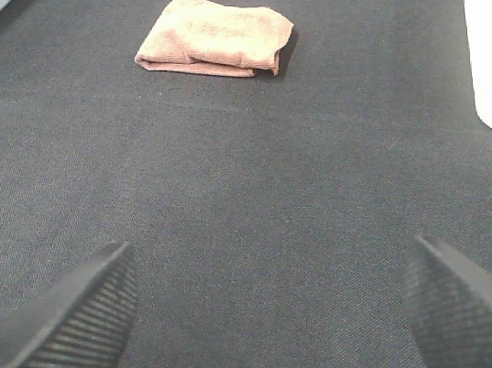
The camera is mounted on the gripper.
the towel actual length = 16.9 centimeters
